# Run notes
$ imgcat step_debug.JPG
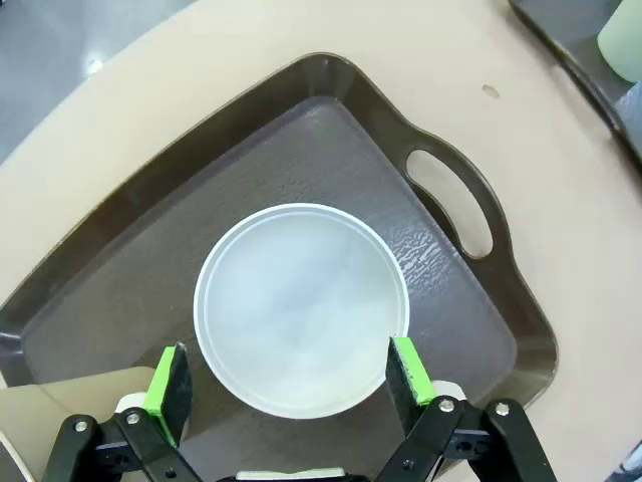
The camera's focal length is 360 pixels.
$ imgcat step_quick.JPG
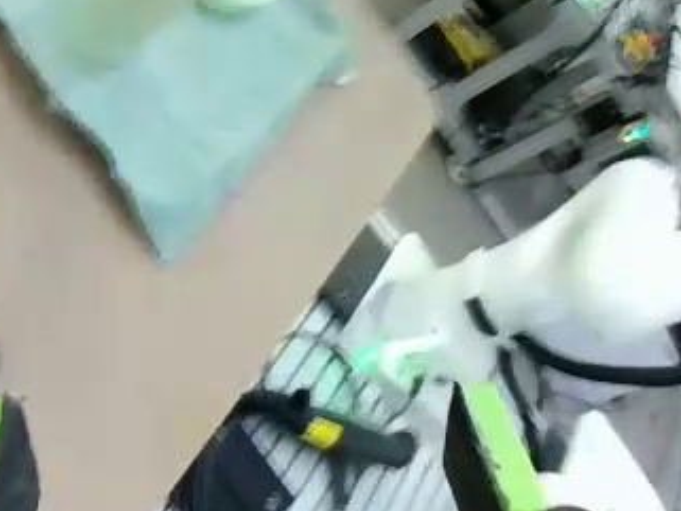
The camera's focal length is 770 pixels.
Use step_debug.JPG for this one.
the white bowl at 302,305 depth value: 221 millimeters.
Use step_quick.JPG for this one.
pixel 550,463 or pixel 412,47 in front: Pixel 550,463.
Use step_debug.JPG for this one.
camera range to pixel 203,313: 189 millimeters.
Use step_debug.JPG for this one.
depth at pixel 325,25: 269 millimeters.
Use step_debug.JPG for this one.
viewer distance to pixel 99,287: 249 millimeters.
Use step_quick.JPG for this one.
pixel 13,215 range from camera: 563 millimeters.
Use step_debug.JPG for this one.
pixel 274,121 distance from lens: 256 millimeters.
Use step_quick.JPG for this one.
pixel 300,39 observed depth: 844 millimeters.
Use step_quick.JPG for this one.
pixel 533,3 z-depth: 2700 millimeters.
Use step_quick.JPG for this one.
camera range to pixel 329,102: 873 millimeters.
